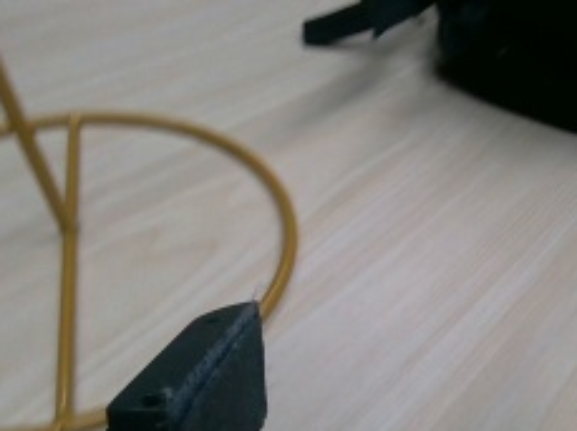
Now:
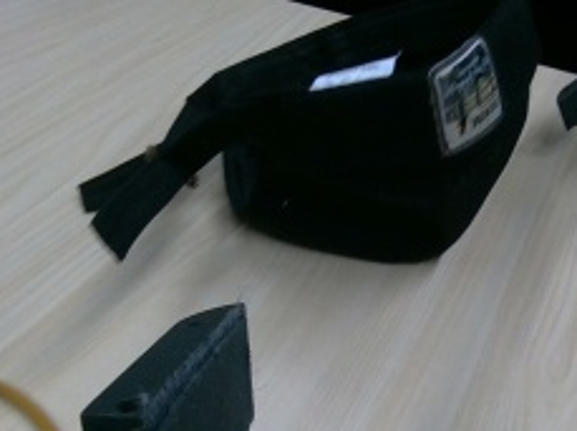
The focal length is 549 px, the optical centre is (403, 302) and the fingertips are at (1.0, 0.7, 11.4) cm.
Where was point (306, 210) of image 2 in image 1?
[516, 66]
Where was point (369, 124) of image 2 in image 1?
out of view
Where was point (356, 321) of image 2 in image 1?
[549, 172]
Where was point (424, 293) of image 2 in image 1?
out of view
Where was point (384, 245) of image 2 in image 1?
out of view
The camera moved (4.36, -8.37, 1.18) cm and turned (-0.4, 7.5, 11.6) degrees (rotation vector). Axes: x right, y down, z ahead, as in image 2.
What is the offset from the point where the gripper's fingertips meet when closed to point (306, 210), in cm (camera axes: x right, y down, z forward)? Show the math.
Same point in image 1: (516, 66)
Lens distortion: small
With the camera's turn undone = (516, 66) rotated by (0.4, -7.5, -11.6) degrees = (394, 54)
Disparity in y = 54 − 210 = -156 px
Pixels from centre = 54 − 302 = -248 px
Depth = (focal length × move down − pixels from centre × move ahead) ÷ disparity = (549 × (-8.37) − (-248) × 1.18) ÷ (-156) = (-4595.13 − (-292.64)) ÷ (-156) = -4302.49 ÷ (-156) = 27.6 cm
Right of the camera = (x − centre x) × depth ÷ focal length = (306 − 403) × 27.6 ÷ 549 = -4.9 cm
Down from the camera = (y − centre y) × depth ÷ focal length = (210 − 302) × 27.6 ÷ 549 = -4.6 cm
Offset = (right, down, depth) − fingertips = (-4.9, -4.6, 27.6) − (1.0, 0.7, 11.4) = (-5.9, -5.3, 16.2) cm
Would closing now pinch that exact spot? no
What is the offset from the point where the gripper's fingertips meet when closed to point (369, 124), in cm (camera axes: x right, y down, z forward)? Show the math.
Same point in image 1: out of view, so can't triangulate
Estimated depth ≈ 20.3 cm
Right of the camera = (x − centre x) × depth ÷ focal length = (369 − 403) × 20.3 ÷ 549 = -1.3 cm
Down from the camera = (y − centre y) × depth ÷ focal length = (124 − 302) × 20.3 ÷ 549 = -6.6 cm
Offset = (right, down, depth) − fingertips = (-1.3, -6.6, 20.3) − (1.0, 0.7, 11.4) = (-2.3, -7.3, 8.9) cm
Would closing now pinch that exact spot? no
